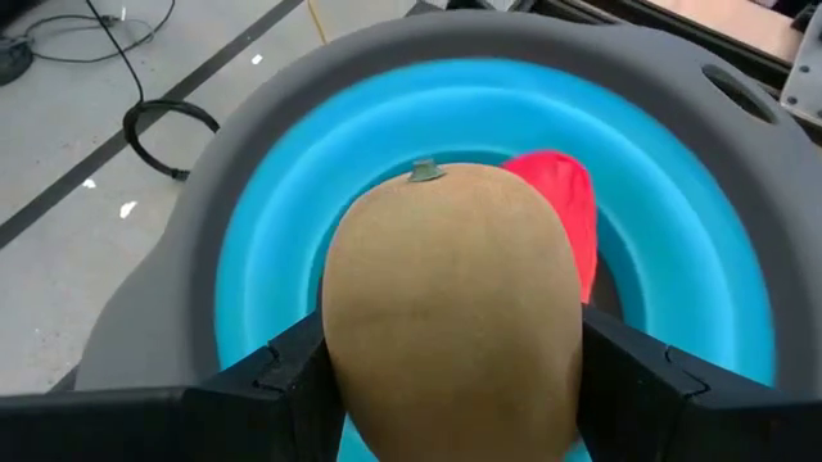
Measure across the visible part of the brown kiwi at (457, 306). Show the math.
Physical span ~ 4.7 cm
Endpoints: (320, 306), (582, 306)
Span in the image = 582 - 320 = 262 px
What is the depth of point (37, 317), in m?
1.153
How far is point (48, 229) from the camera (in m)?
1.262
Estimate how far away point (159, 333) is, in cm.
10.4
